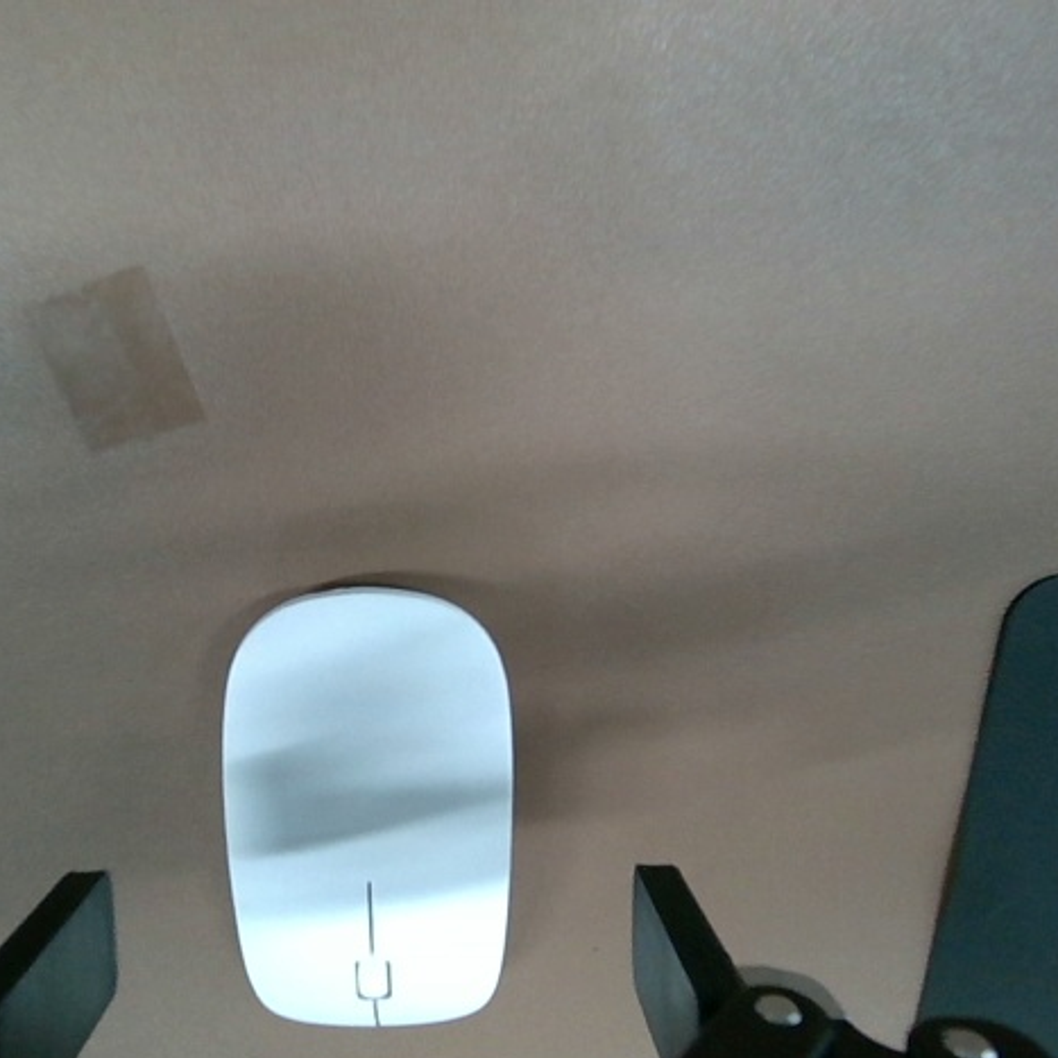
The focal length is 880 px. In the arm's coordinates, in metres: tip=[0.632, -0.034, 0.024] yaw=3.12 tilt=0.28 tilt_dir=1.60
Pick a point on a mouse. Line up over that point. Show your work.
Mouse: at (370, 828)
Where the gripper would land: (381, 811)
Offset right in the picture ≈ -0.003 m
Offset up in the picture ≈ -0.004 m
Picture right, in the arm's axes = (cos(yaw), sin(yaw)) = (cos(3.12), sin(3.12)) = (-1.000, 0.022)
Picture up, in the arm's axes = (-sin(yaw), cos(yaw)) = (-0.022, -1.000)
Move = offset right · picture right + offset up · picture up = -0.003 · (-1.000, 0.022) + (-0.004) · (-0.022, -1.000) = (0.003, 0.004) m
New position = tip + move = (0.632, -0.034) + (0.003, 0.004) = (0.635, -0.030) m
Distance to move = √(0.003² + 0.004²) = 0.005 m
Lined up before the move (within 0.02 m)? 0.005 < 0.02, so yes
